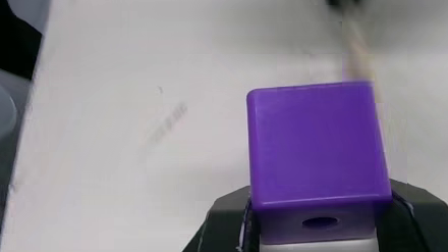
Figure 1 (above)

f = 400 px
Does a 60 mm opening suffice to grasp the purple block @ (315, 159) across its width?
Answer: Yes.
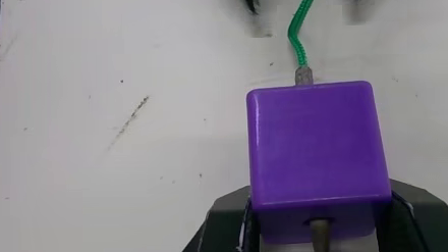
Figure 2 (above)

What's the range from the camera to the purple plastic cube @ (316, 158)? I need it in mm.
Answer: Approximately 82 mm.
